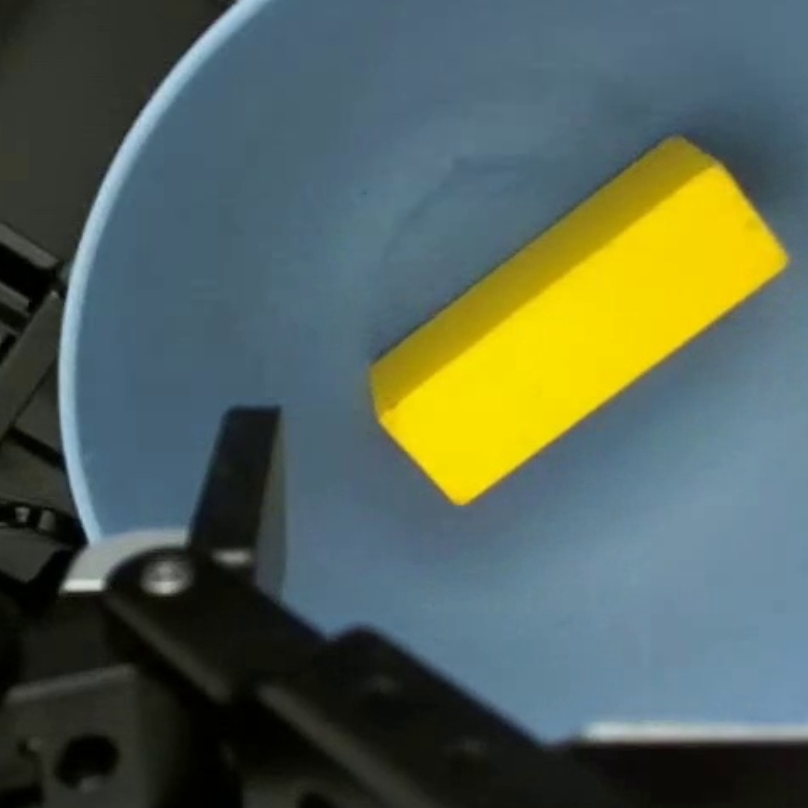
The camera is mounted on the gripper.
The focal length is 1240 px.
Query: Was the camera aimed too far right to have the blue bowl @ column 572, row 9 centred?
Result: No
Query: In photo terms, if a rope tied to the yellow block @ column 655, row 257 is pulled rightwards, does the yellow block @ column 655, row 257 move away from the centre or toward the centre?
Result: Away from the centre
